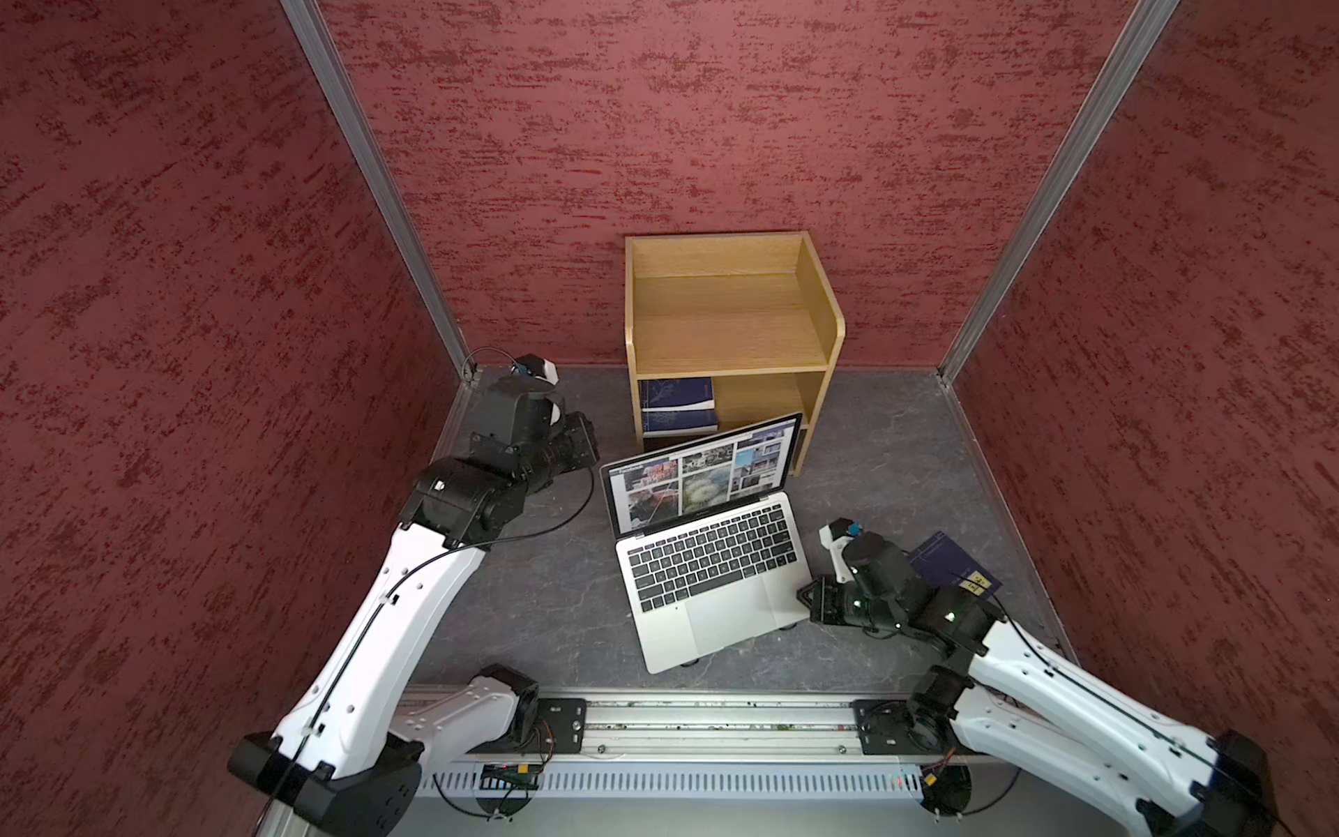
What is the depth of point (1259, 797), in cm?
41.3
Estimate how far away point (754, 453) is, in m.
0.76
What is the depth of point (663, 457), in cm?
69.0
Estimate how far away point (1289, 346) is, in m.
0.57
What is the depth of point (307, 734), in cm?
36.9
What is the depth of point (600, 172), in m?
0.90
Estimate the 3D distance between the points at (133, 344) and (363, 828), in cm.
51.5
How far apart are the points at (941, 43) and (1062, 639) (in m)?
1.00
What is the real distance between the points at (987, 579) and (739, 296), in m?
0.67
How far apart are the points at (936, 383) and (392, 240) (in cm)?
122.2
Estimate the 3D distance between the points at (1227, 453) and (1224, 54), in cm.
50.4
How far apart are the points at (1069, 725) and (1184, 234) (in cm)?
65.6
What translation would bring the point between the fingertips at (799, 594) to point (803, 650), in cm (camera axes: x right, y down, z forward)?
1.4, 10.4, 3.6
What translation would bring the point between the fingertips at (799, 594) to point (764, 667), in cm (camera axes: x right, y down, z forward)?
-5.2, 12.5, 1.9
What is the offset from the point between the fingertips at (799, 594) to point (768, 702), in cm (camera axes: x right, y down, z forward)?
-4.8, 16.9, -0.1
